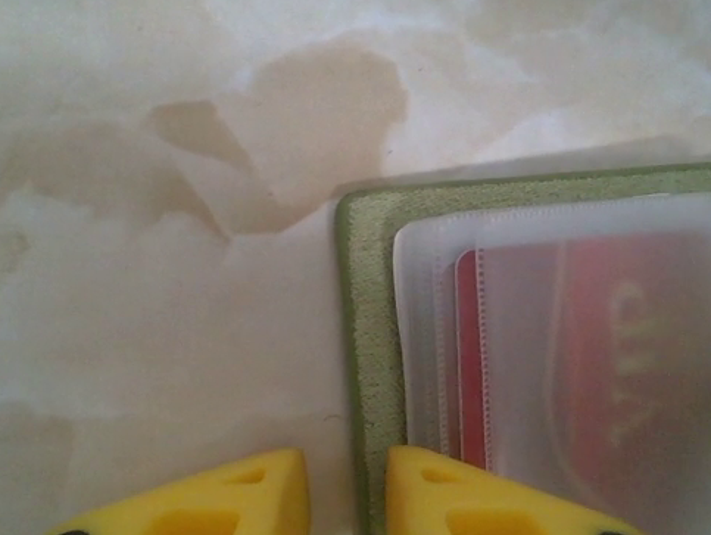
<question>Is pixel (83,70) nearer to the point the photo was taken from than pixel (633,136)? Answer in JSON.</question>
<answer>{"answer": true}</answer>
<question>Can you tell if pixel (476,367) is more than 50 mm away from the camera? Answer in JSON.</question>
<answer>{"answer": true}</answer>
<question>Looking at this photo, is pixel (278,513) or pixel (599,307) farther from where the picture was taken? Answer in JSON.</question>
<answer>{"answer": "pixel (599,307)"}</answer>
